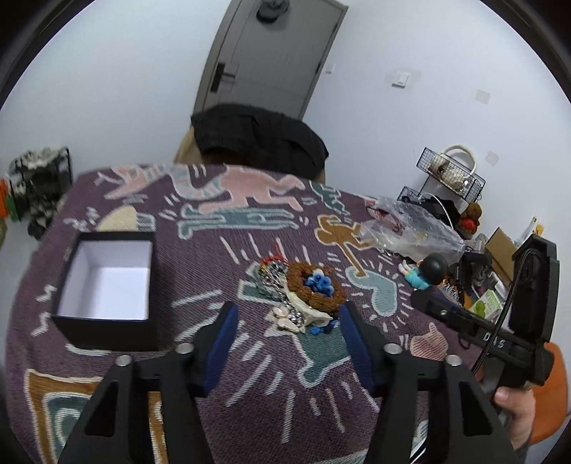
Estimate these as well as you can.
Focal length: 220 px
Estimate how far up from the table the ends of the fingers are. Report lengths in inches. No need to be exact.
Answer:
Approximately 4 in.
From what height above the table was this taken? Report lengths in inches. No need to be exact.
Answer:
Approximately 9 in.
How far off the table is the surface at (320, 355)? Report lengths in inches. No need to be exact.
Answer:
Approximately 0 in.
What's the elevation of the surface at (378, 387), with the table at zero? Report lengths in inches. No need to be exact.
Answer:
Approximately 6 in.
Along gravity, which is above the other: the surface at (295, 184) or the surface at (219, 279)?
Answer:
The surface at (295, 184).
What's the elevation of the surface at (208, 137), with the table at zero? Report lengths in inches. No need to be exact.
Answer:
Approximately 2 in.
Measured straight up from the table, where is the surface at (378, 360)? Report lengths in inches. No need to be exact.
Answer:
Approximately 6 in.
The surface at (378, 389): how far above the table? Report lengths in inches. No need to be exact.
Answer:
Approximately 6 in.
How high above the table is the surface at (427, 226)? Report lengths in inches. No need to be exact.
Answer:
Approximately 3 in.
